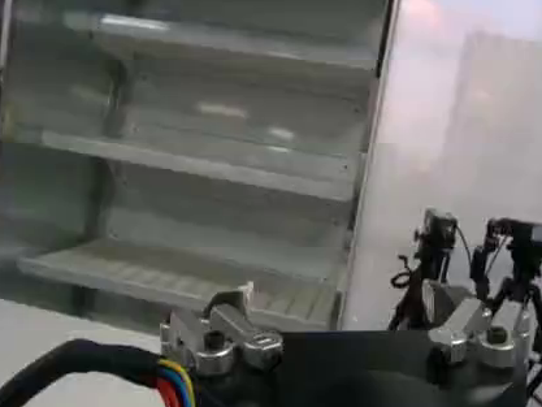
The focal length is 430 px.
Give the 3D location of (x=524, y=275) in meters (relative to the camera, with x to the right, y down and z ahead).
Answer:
(0.715, 0.202, 1.127)

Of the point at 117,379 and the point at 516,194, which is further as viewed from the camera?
the point at 516,194

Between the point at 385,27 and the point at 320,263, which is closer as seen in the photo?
the point at 385,27

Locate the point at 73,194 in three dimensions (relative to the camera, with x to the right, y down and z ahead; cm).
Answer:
(-64.3, -3.0, 152.1)

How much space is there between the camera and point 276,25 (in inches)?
60.11

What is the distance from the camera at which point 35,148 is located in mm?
1330

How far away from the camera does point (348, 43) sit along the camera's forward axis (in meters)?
1.469

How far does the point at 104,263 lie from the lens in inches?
55.44

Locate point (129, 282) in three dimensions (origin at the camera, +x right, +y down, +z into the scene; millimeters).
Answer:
(-388, 221, 1265)

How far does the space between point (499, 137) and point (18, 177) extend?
62.00 inches

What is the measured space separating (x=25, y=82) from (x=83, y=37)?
255 millimetres

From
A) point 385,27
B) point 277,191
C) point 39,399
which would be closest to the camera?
point 39,399

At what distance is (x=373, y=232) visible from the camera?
158.8cm

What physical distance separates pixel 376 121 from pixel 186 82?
2.815 ft

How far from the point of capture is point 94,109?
5.028 feet

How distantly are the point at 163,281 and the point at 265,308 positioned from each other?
0.327 metres

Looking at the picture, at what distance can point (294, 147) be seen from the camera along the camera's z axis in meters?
1.512

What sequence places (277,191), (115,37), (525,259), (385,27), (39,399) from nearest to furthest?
(39,399)
(385,27)
(525,259)
(115,37)
(277,191)

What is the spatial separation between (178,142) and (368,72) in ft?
2.551

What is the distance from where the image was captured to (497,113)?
4.939ft

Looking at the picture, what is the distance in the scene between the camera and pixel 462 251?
1.524 metres

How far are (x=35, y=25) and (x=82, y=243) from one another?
2.287 ft

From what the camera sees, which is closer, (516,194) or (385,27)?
(385,27)
